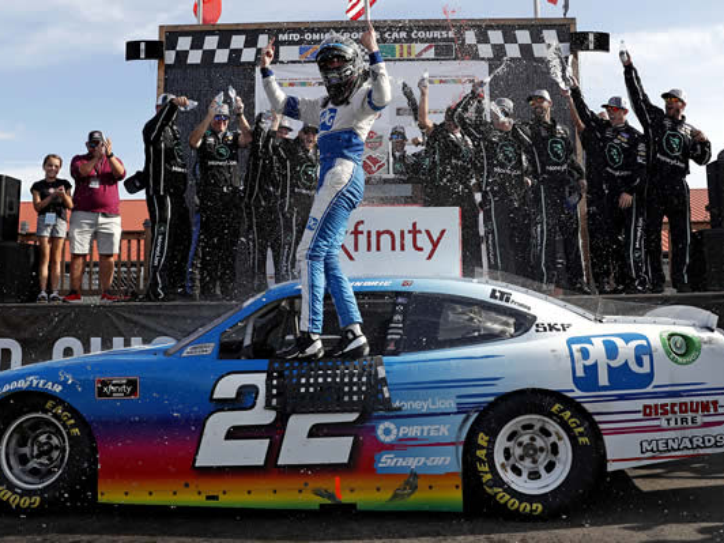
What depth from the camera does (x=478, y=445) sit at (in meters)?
3.30

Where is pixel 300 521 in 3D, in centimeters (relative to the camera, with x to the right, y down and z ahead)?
(-34, 137, 347)

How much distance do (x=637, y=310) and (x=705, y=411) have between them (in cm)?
221

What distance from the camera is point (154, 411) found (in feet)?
11.3

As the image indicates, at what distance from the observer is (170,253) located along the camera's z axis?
264 inches

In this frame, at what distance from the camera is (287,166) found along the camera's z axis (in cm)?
740

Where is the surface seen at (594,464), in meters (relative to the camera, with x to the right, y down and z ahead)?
(1.22, 1.02, 3.28)

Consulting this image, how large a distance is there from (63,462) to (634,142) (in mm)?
5933

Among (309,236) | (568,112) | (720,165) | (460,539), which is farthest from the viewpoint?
(568,112)

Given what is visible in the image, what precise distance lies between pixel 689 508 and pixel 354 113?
3.05m

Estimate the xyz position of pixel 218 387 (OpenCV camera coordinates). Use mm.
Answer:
(-776, 627, 3452)

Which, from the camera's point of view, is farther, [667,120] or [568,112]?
[568,112]

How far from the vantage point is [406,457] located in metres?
3.32

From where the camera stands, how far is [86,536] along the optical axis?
3.26 metres

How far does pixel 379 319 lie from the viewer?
3690 millimetres

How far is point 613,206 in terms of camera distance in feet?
21.9

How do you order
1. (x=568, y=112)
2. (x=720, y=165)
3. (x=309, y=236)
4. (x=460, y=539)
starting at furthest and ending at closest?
(x=568, y=112), (x=720, y=165), (x=309, y=236), (x=460, y=539)

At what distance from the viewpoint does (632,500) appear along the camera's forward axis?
370 centimetres

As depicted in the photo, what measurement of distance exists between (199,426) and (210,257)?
3672 mm

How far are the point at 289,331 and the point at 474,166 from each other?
166 inches

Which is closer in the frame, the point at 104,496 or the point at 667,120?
the point at 104,496

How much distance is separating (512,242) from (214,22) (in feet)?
18.0

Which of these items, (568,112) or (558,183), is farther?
(568,112)
